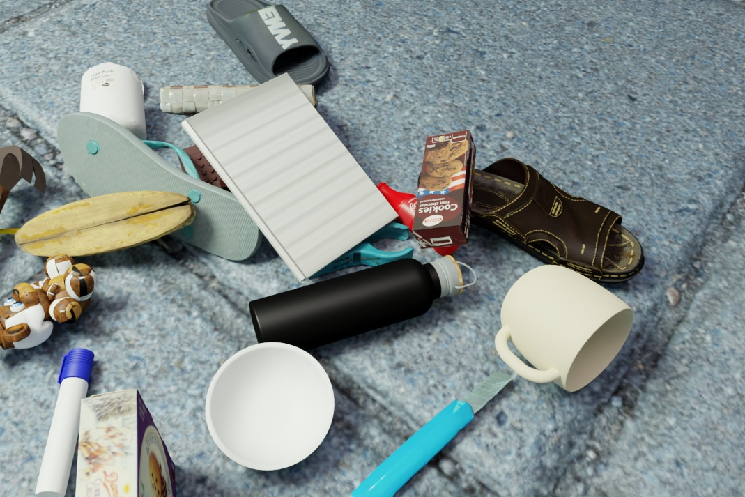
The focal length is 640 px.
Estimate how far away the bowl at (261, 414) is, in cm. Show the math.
Edges: (204, 406), (334, 406)
True size across the view: about 11.6 cm
Size in the image = 334 - 204 = 130 px
Depth = focal length * true size / size in the image = 640 * 11.6 / 130 = 57.1 cm
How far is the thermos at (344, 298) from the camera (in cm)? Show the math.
Edges: (255, 332), (462, 275)
True size across the view: about 21.4 cm
Size in the image = sqrt((462 - 255)^2 + (332 - 275)^2) = 215 px
Depth = focal length * true size / size in the image = 640 * 21.4 / 215 = 63.7 cm
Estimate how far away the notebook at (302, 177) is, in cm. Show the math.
Edges: (232, 98), (348, 250)
True size across the view: about 20.8 cm
Size in the image = sqrt((348 - 232)^2 + (250 - 98)^2) = 191 px
Depth = focal length * true size / size in the image = 640 * 20.8 / 191 = 69.7 cm
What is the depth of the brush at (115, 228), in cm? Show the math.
Edges: (16, 241), (193, 206)
True size across the view: about 19.1 cm
Size in the image = sqrt((193 - 16)^2 + (241 - 206)^2) = 180 px
Depth = focal length * true size / size in the image = 640 * 19.1 / 180 = 67.9 cm
